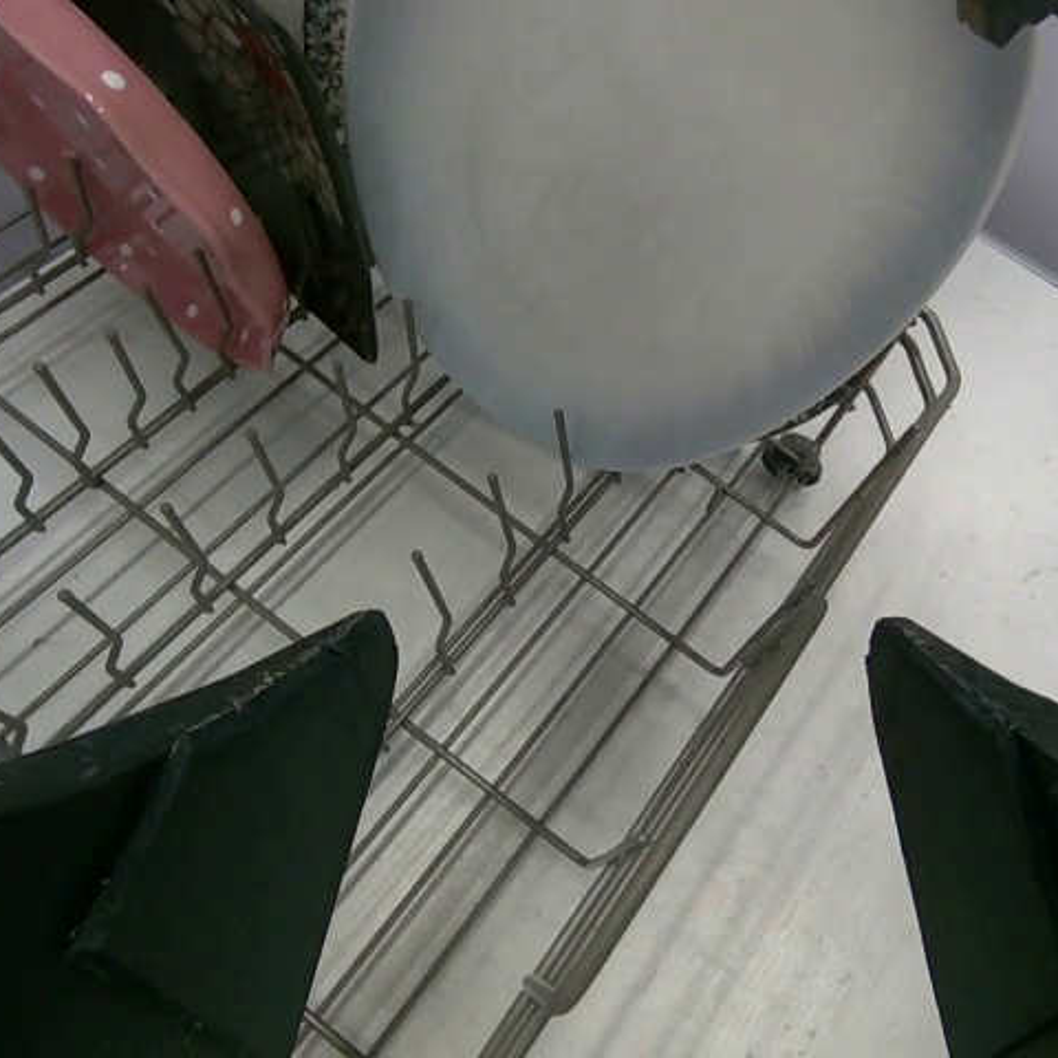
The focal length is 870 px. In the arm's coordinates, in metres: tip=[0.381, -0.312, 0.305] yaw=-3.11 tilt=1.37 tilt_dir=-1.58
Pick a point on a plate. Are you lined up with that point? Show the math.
Plate: at (657, 219)
Spot straight below the gripper: (526, 858)
Gap right in the picture: about 0.019 m
Gap up in the picture: about 0.183 m
Picture right, in the arm's axes = (cos(yaw), sin(yaw)) = (cos(-3.11), sin(-3.11)) = (-1.000, -0.032)
Picture up, in the arm's axes = (-sin(yaw), cos(yaw)) = (0.032, -1.000)
Move = gap right * picture right + gap up * picture up = 0.019 * (-1.000, -0.032) + 0.183 * (0.032, -1.000) = (-0.013, -0.184) m
Goal = tip + move = (0.381, -0.312) + (-0.013, -0.184) = (0.368, -0.496) m
Distance to move = sqrt((-0.013)^2 + (-0.184)^2) = 0.184 m
Lined up (within 0.02 m)? 0.184 >= 0.02, so no
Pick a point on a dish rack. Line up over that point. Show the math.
Dish rack: at (181, 512)
Spot straight below the gripper: (526, 858)
Gap right in the picture: about -0.183 m
Gap up in the picture: about 0.155 m
Picture right, in the arm's axes = (cos(yaw), sin(yaw)) = (cos(-3.11), sin(-3.11)) = (-1.000, -0.032)
Picture up, in the arm's axes = (-sin(yaw), cos(yaw)) = (0.032, -1.000)
Move = gap right * picture right + gap up * picture up = -0.183 * (-1.000, -0.032) + 0.155 * (0.032, -1.000) = (0.188, -0.149) m
Goal = tip + move = (0.381, -0.312) + (0.188, -0.149) = (0.569, -0.461) m
Distance to move = sqrt(0.188^2 + (-0.149)^2) = 0.240 m
Lined up to begin with (within 0.02 m)? 0.240 >= 0.02, so no
